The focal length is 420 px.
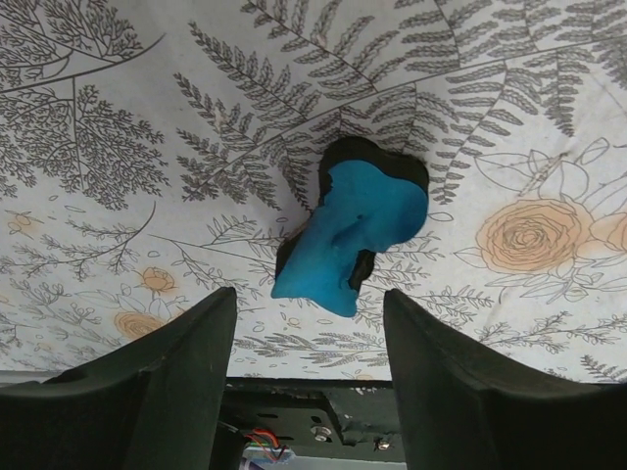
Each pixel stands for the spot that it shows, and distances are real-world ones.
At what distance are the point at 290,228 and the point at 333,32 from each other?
80 millimetres

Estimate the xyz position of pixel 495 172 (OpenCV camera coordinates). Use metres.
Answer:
(0.062, -0.021, 0.142)

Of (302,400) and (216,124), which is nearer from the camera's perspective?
(216,124)

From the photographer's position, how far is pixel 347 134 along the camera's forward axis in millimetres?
141

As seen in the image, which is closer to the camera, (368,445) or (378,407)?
(378,407)

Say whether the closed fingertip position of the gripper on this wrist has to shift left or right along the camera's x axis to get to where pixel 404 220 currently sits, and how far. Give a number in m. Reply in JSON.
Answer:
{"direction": "right", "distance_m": 0.031}

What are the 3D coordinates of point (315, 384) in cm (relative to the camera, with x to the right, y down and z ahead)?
(0.2, 9.6, 27.0)

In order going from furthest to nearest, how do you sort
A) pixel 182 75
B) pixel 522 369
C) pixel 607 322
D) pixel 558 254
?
pixel 607 322 → pixel 558 254 → pixel 182 75 → pixel 522 369

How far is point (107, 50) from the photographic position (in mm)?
132

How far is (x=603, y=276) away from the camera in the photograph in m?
0.167

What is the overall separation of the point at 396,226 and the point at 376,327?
9.2 cm

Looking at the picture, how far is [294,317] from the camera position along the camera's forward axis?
0.220 m

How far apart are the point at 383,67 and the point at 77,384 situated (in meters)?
0.109

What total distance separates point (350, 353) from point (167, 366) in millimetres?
170

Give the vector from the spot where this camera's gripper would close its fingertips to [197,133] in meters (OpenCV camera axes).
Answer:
(-0.040, -0.057, 0.000)

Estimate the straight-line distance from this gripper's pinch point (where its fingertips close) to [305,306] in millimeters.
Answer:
65

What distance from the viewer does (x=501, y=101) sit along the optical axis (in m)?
0.125

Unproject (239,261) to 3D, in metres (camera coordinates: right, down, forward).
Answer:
(-0.034, 0.012, 0.195)

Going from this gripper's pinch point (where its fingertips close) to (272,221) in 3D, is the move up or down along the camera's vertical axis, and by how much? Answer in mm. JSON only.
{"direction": "up", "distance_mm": 26}

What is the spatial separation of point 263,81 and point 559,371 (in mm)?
208

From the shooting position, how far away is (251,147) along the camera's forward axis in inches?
5.90

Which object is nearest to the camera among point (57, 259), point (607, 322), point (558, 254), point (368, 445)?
point (558, 254)

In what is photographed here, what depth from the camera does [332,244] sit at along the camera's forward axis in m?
0.147

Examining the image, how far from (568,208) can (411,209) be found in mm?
61

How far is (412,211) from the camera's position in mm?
134

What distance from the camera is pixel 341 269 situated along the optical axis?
153 mm

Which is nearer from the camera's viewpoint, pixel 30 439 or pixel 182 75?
pixel 30 439
